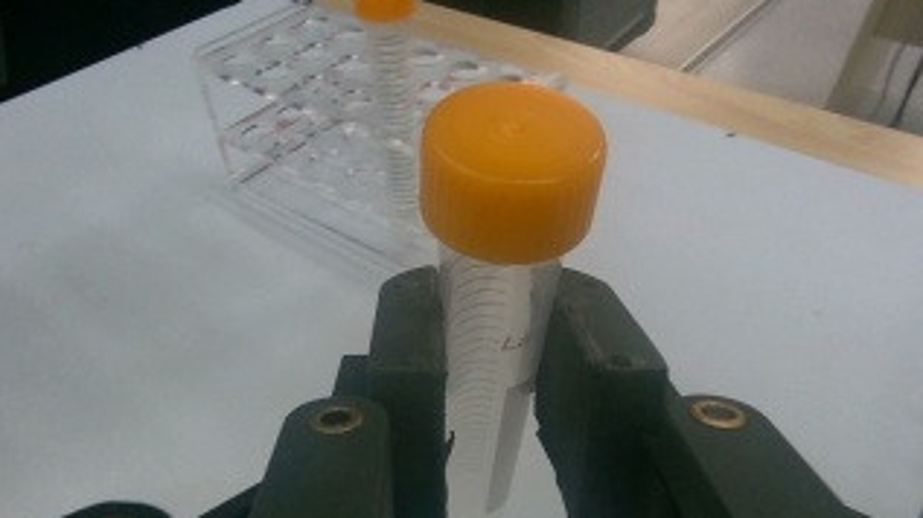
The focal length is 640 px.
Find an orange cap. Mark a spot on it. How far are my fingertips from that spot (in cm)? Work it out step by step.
Where the fingertips would meet: pixel (494, 365), depth ≈ 11.2 cm
Orange cap: pixel (510, 152), depth ≈ 6.3 cm
Ahead = object depth − fingertip depth = 6.3 − 11.2 = -4.9 cm
Right of the fingertips ≈ -0.2 cm
Down from the fingertips ≈ -2.4 cm
Distance = √(ahead² + right² + down²) = √((-4.9)² + (-0.2)² + (-2.4)²) = 5.5 cm
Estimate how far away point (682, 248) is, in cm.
30.1
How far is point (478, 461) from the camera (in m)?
0.103
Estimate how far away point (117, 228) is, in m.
0.321
